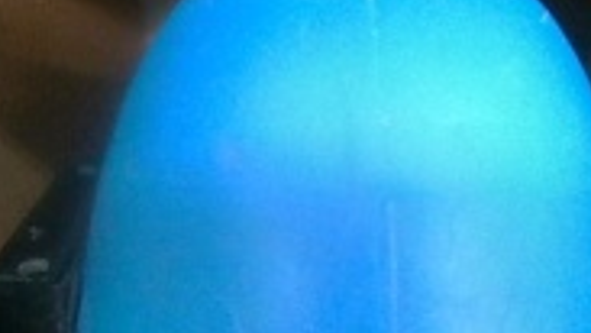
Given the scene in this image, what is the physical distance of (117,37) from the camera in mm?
182

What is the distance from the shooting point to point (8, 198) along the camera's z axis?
0.108 metres

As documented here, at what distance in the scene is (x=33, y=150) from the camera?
12.1 centimetres

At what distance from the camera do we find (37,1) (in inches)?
5.20

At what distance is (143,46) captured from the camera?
0.205 meters

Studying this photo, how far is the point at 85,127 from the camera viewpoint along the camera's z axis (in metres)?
0.147
